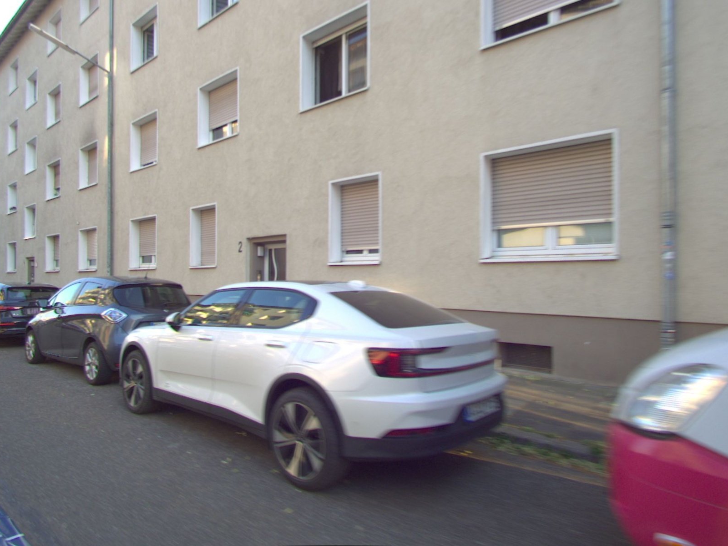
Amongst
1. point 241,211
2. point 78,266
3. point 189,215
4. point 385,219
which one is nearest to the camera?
point 385,219

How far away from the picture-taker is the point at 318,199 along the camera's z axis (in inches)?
353

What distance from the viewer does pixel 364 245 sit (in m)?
8.62

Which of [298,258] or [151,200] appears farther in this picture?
[151,200]

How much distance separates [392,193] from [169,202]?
765 centimetres

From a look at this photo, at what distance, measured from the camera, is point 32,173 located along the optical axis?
68.2 feet

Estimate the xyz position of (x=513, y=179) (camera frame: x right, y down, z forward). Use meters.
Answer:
(2.23, -1.35, 6.90)

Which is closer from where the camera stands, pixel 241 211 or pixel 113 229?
pixel 241 211

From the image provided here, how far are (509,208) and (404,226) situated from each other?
171 centimetres

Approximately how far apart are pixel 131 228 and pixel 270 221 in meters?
7.21

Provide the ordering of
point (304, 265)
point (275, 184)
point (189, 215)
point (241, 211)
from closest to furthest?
point (304, 265) → point (275, 184) → point (241, 211) → point (189, 215)

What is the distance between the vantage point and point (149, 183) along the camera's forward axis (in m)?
13.4

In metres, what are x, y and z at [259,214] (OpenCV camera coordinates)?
(-2.35, -1.27, 10.13)

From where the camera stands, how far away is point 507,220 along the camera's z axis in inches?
275

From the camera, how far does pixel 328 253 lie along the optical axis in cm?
890

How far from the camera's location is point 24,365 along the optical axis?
7.54 metres

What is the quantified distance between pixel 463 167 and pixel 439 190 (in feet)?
1.66

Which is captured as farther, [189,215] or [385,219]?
[189,215]

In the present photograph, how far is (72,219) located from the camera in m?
17.4

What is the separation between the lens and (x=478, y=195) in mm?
7006

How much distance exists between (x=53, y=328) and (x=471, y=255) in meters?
6.81

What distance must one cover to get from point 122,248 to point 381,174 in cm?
1063

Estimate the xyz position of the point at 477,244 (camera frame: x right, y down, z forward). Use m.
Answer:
(1.71, -0.42, 6.95)
